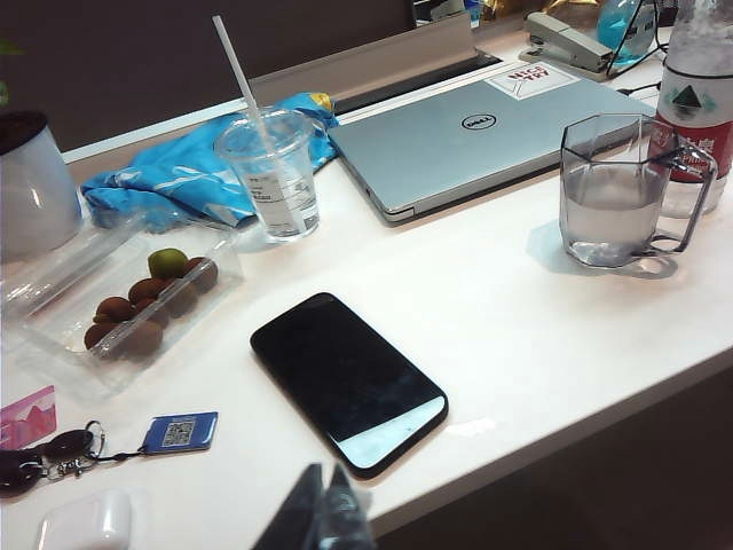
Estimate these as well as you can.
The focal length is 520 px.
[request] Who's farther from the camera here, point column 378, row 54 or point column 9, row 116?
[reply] point column 378, row 54
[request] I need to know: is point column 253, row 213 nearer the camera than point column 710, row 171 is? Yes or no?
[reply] no
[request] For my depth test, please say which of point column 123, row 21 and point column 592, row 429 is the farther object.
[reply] point column 123, row 21
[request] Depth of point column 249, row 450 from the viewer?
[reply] 14.1 inches
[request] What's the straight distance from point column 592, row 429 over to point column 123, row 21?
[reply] 30.0 inches
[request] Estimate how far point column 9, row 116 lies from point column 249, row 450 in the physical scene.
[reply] 19.5 inches
